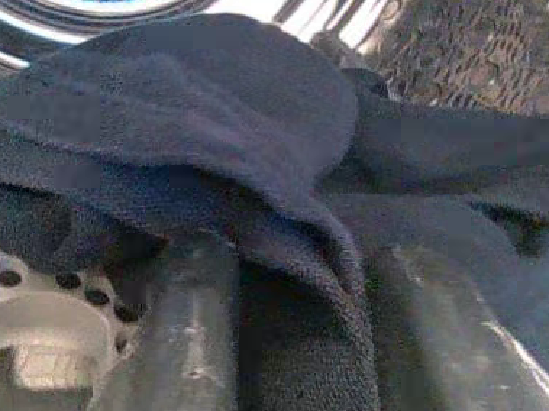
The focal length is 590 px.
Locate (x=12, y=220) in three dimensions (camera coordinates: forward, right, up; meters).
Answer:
(0.113, -0.052, -0.003)

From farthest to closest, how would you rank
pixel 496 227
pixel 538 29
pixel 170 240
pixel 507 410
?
pixel 538 29, pixel 496 227, pixel 170 240, pixel 507 410

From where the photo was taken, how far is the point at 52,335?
0.370 ft

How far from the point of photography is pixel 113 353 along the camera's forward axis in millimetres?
107

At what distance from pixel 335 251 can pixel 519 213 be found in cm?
6.3

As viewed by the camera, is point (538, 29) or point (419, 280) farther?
point (538, 29)

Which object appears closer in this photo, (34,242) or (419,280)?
(419,280)

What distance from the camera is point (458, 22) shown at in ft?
1.614

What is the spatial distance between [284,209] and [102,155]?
3.6 centimetres

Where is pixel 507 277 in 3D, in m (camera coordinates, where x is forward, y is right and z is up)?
(0.114, 0.044, -0.014)

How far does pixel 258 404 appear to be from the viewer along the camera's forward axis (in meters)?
0.098

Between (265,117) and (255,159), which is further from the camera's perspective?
(265,117)

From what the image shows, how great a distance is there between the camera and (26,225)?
0.370 feet

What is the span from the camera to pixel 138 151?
0.098 m

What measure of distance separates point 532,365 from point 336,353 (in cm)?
3.1

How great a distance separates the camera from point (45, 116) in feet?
0.368

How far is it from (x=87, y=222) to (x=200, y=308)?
0.046 metres

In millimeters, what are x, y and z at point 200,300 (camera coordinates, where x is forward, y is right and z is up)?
(71, -9, -12)

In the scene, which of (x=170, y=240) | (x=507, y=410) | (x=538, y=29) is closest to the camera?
(x=507, y=410)

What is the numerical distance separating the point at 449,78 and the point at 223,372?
18.74 inches

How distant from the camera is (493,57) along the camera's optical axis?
1.490ft

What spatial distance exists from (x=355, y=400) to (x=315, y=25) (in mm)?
545

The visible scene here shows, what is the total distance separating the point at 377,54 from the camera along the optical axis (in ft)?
1.866
